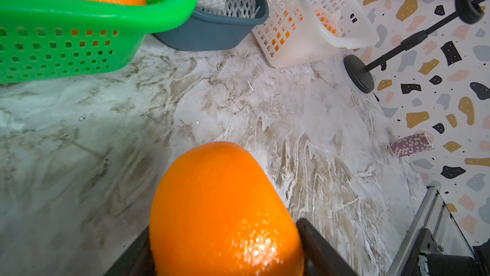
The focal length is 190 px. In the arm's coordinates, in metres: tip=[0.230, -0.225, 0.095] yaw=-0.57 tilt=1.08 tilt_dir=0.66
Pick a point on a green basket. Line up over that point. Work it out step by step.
Green basket: at (30, 36)
Going straight down, the gripper lands at: (227, 229)
Offset right in the image ≈ -0.109 m
Offset up in the image ≈ 0.081 m
Image right, in the arm's axes = (cos(yaw), sin(yaw)) = (cos(-0.57), sin(-0.57)) = (0.842, -0.540)
Image up, in the arm's axes = (-sin(yaw), cos(yaw)) = (0.540, 0.842)
Move = offset right * image right + offset up * image up = -0.109 * (0.842, -0.540) + 0.081 * (0.540, 0.842) = (-0.048, 0.127) m
Goal = tip + move = (0.230, -0.225) + (-0.048, 0.127) = (0.182, -0.098) m
Length of the move = sqrt((-0.048)^2 + 0.127^2) = 0.136 m
Already lined up (within 0.02 m)? 0.136 >= 0.02, so no
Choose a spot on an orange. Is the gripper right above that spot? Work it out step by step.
Orange: at (224, 233)
Going straight down, the gripper lands at: (227, 229)
Offset right in the image ≈ -0.018 m
Offset up in the image ≈ -0.002 m
Image right, in the arm's axes = (cos(yaw), sin(yaw)) = (cos(-0.57), sin(-0.57)) = (0.842, -0.540)
Image up, in the arm's axes = (-sin(yaw), cos(yaw)) = (0.540, 0.842)
Move = offset right * image right + offset up * image up = -0.018 * (0.842, -0.540) + (-0.002) * (0.540, 0.842) = (-0.016, 0.008) m
Goal = tip + move = (0.230, -0.225) + (-0.016, 0.008) = (0.214, -0.217) m
Length of the move = sqrt((-0.016)^2 + 0.008^2) = 0.018 m
Lined up (within 0.02 m)? 0.018 < 0.02, so yes
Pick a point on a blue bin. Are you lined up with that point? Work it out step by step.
Blue bin: at (209, 32)
Going straight down, the gripper lands at: (227, 229)
Offset right in the image ≈ -0.002 m
Offset up in the image ≈ 0.176 m
Image right, in the arm's axes = (cos(yaw), sin(yaw)) = (cos(-0.57), sin(-0.57)) = (0.842, -0.540)
Image up, in the arm's axes = (-sin(yaw), cos(yaw)) = (0.540, 0.842)
Move = offset right * image right + offset up * image up = -0.002 * (0.842, -0.540) + 0.176 * (0.540, 0.842) = (0.093, 0.149) m
Goal = tip + move = (0.230, -0.225) + (0.093, 0.149) = (0.323, -0.076) m
Length of the move = sqrt(0.093^2 + 0.149^2) = 0.176 m
Lined up (within 0.02 m)? 0.176 >= 0.02, so no
